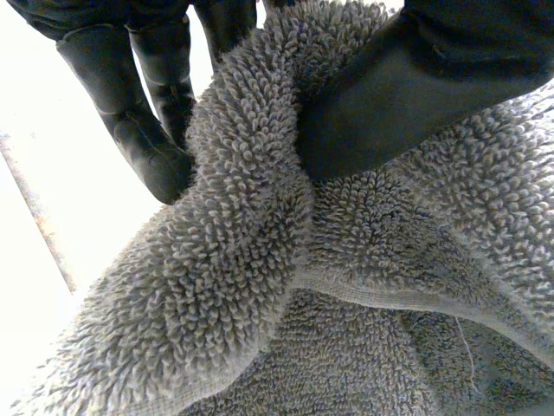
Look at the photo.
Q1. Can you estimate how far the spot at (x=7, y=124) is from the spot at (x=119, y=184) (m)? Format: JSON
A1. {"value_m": 0.20}

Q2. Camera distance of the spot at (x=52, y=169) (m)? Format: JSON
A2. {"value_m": 0.59}

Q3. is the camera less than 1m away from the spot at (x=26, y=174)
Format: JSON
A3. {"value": true}

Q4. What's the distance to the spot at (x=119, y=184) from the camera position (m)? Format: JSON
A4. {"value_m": 0.62}

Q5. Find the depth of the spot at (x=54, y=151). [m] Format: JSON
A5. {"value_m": 0.59}

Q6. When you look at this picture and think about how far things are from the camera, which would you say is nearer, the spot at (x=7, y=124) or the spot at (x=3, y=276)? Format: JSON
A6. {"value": "spot at (x=3, y=276)"}

